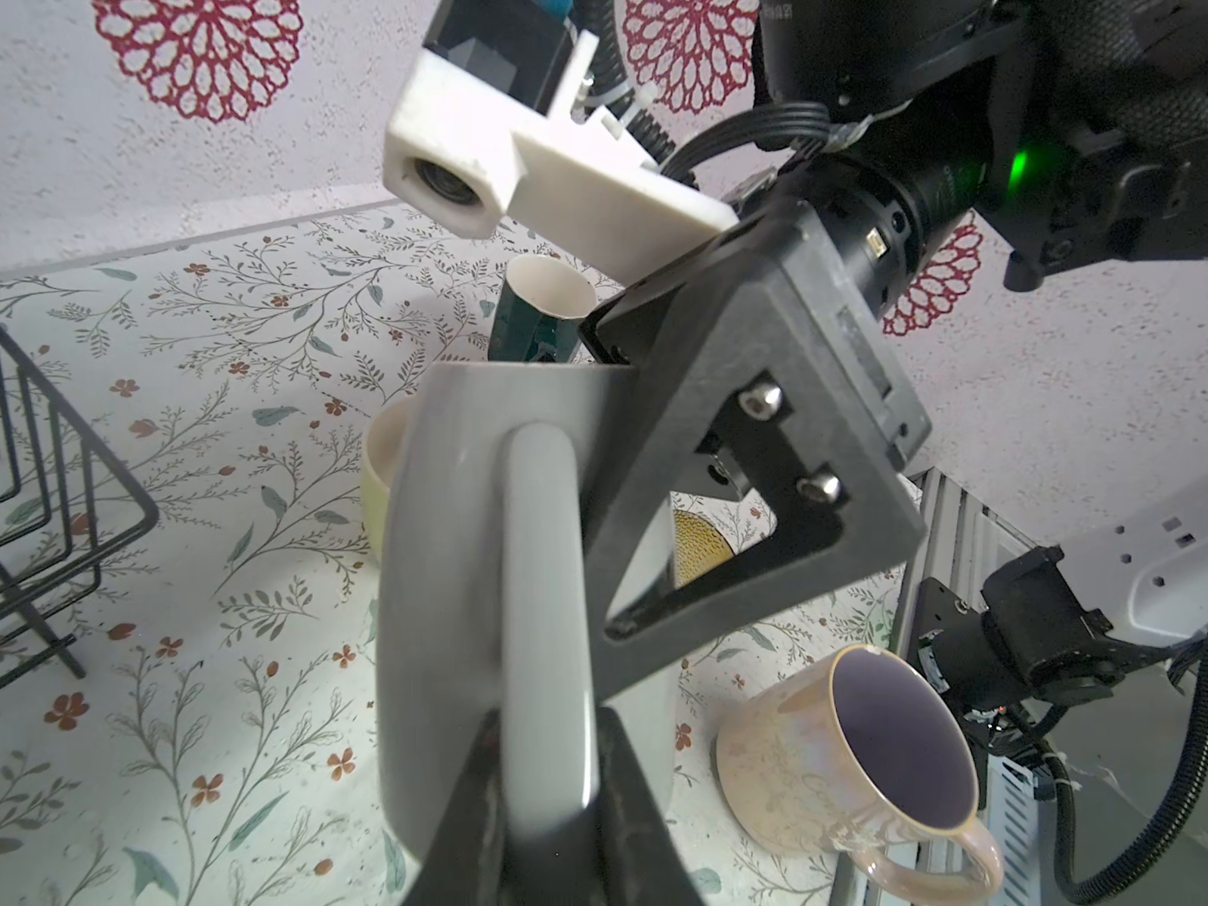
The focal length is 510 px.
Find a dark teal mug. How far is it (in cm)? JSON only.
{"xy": [546, 302], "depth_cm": 41.5}
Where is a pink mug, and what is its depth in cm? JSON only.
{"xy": [843, 756], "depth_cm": 25.2}
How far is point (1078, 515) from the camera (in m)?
0.60
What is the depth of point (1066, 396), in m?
0.56
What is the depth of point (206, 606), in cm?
30.4
